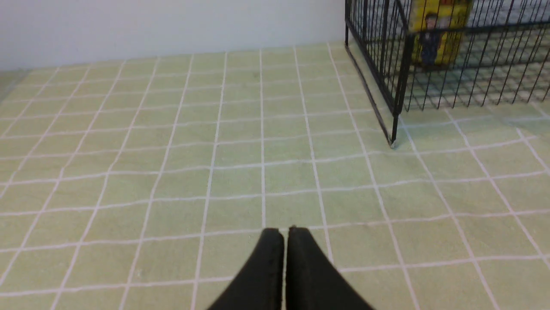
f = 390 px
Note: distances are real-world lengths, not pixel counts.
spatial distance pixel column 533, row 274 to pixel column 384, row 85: 20.5 cm
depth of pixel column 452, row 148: 36.4 cm
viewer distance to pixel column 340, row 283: 8.4 cm
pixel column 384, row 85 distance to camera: 38.2 cm
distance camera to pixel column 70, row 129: 42.8 cm
